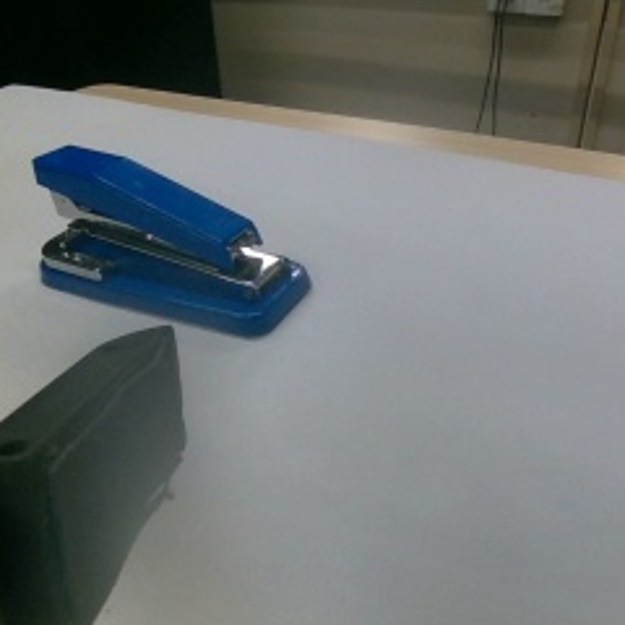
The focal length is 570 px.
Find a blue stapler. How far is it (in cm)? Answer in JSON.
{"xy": [154, 253], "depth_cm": 25.6}
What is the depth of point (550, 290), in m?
0.265
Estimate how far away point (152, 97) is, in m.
0.596
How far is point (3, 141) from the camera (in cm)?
44.1
